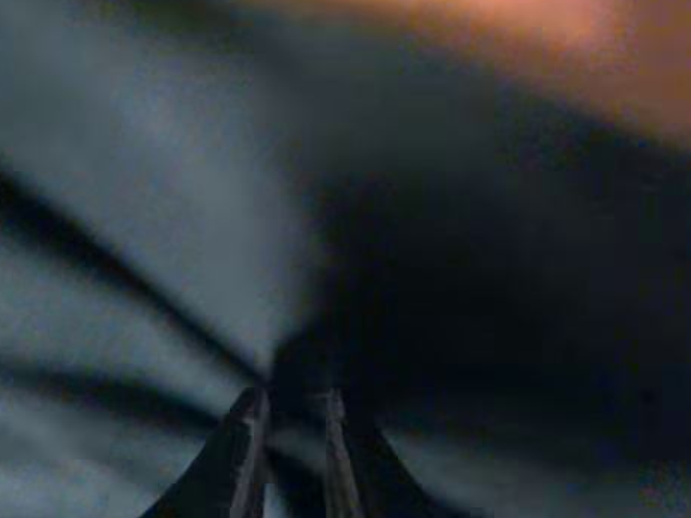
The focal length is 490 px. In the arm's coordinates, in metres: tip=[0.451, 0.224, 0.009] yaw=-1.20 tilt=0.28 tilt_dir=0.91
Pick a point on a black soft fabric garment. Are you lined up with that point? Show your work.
Black soft fabric garment: pixel (176, 201)
Where the gripper would land: (305, 396)
Error right in the picture ~ -0.025 m
Error up in the picture ~ 0.042 m
Picture right, in the arm's axes = (cos(yaw), sin(yaw)) = (cos(-1.20), sin(-1.20)) = (0.362, -0.932)
Picture up, in the arm's axes = (-sin(yaw), cos(yaw)) = (0.932, 0.362)
Move = error right * picture right + error up * picture up = -0.025 * (0.362, -0.932) + 0.042 * (0.932, 0.362) = (0.030, 0.039) m
Target = tip + move = (0.451, 0.224) + (0.030, 0.039) = (0.481, 0.263) m
Length of the move = sqrt(0.030**2 + 0.039**2) = 0.049 m
Lined up (within 0.02 m)? 0.049 >= 0.02, so no
